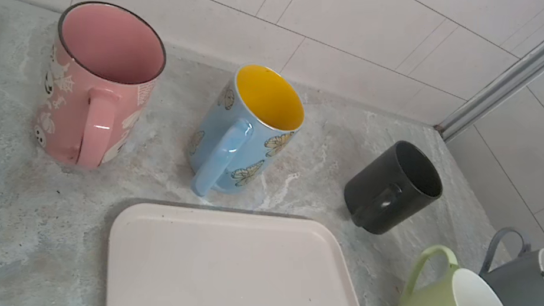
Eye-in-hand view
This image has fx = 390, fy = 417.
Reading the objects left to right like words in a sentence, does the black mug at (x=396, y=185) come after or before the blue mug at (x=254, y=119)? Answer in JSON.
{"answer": "after"}

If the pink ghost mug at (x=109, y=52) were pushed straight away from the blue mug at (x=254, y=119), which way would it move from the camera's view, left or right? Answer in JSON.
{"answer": "left"}

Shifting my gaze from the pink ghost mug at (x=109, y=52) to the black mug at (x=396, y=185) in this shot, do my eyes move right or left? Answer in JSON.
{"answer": "right"}

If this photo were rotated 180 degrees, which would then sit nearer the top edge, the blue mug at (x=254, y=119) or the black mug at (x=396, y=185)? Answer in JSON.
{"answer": "the black mug"}

